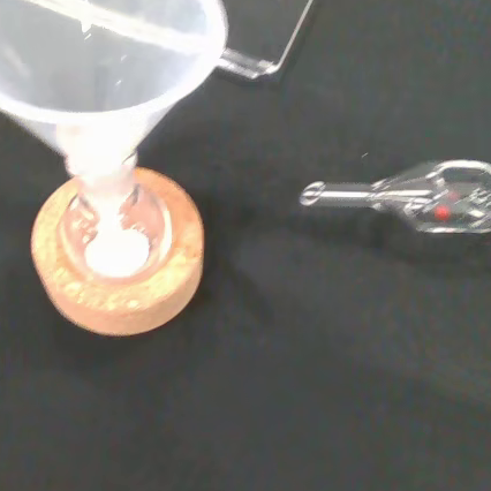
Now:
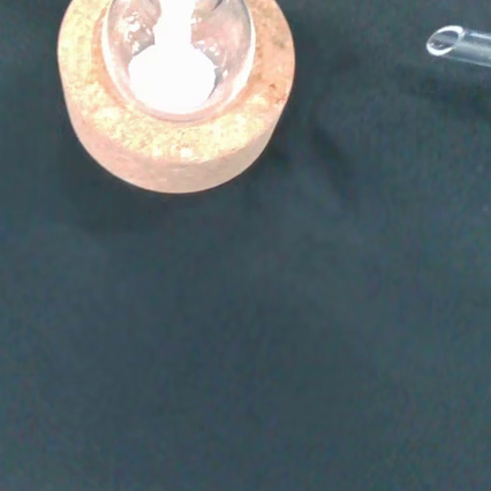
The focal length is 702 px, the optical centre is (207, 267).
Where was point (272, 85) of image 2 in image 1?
[188, 246]
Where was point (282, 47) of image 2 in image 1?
[190, 220]
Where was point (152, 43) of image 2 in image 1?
[96, 234]
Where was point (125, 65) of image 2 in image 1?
[81, 251]
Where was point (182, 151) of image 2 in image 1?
[130, 303]
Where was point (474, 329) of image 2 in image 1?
[374, 398]
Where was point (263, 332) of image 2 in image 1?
[213, 427]
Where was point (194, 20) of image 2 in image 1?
[121, 215]
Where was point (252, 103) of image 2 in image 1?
[175, 261]
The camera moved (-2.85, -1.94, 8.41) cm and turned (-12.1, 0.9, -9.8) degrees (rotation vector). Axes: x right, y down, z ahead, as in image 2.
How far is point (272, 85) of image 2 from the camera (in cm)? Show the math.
In image 1: (188, 246)
Lens distortion: small
Without the rotation = (188, 246) rotated by (12.1, -0.9, 9.8) degrees = (193, 91)
Parallax in x = 193 - 272 = -79 px
Pixels from centre = 193 - 207 = -14 px
Depth = (focal length * move right - pixels from centre * move ahead) / parallax = (702 * (-2.85) - (-14) * 8.41) / (-79) = (-2000.7 - (-117.74)) / (-79) = -1882.96 / (-79) = 23.8 cm
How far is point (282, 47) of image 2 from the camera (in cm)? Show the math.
In image 1: (190, 220)
Lens distortion: small
Without the rotation = (190, 220) rotated by (12.1, -0.9, 9.8) degrees = (200, 64)
Parallax in x = 200 - 282 = -82 px
Pixels from centre = 200 - 207 = -7 px
Depth = (focal length * move right - pixels from centre * move ahead) / parallax = (702 * (-2.85) - (-7) * 8.41) / (-82) = (-2000.7 - (-58.87)) / (-82) = -1941.83 / (-82) = 23.7 cm
